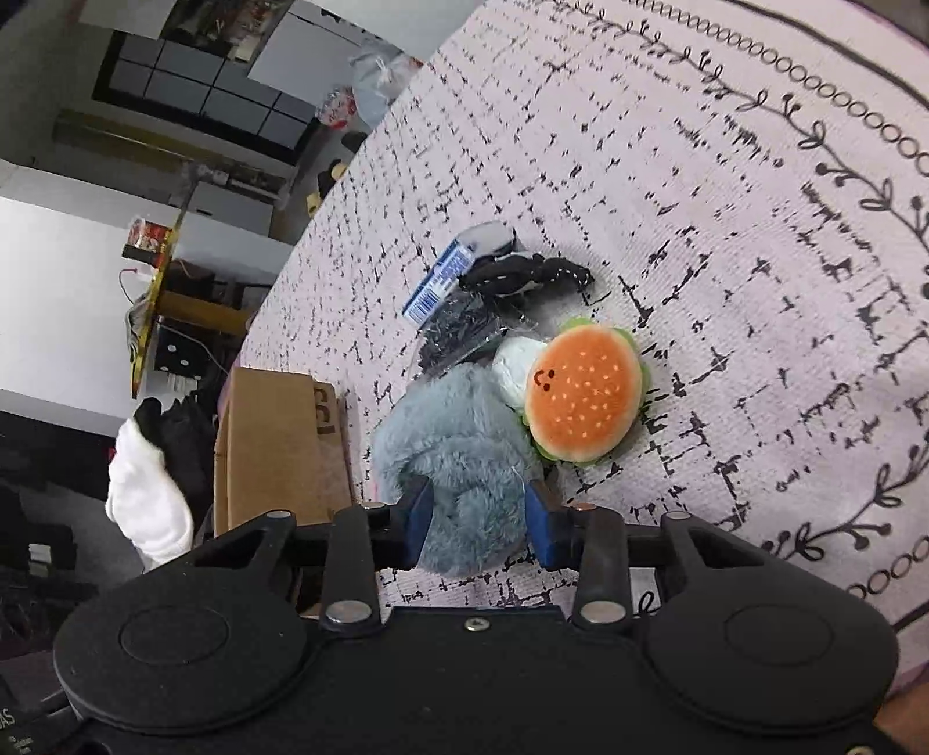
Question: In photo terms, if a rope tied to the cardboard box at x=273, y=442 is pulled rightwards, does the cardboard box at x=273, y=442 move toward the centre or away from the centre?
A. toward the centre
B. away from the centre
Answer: A

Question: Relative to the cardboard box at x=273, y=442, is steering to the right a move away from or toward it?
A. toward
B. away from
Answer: B

